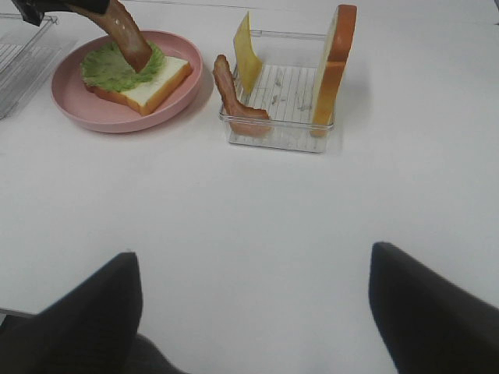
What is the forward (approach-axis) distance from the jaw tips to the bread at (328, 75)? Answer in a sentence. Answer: The forward offset of the bread at (328, 75) from the gripper's fingertips along the approach axis is 32.6 centimetres.
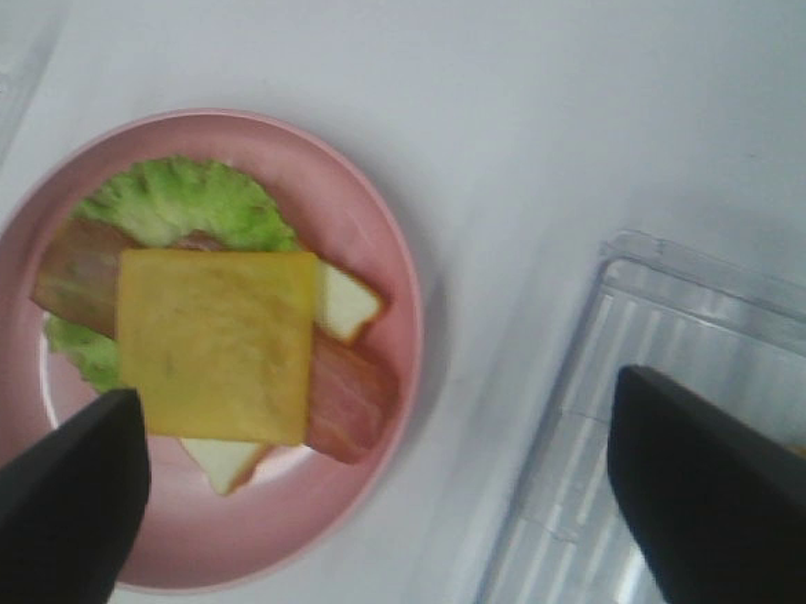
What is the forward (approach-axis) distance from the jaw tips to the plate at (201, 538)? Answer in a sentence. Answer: The forward offset of the plate at (201, 538) from the gripper's fingertips along the approach axis is 13.8 centimetres.
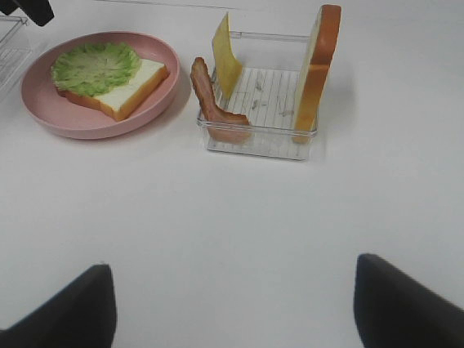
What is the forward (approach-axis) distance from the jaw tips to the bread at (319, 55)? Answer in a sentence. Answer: The forward offset of the bread at (319, 55) from the gripper's fingertips along the approach axis is 31.9 centimetres.
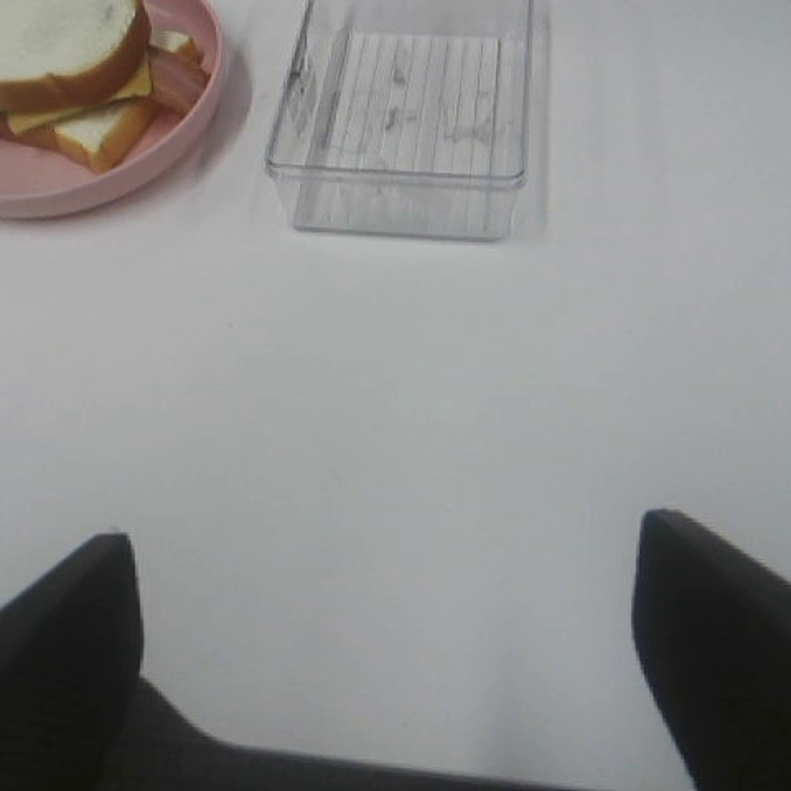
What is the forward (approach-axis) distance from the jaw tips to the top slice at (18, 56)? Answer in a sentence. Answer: The forward offset of the top slice at (18, 56) from the gripper's fingertips along the approach axis is 39.5 centimetres.
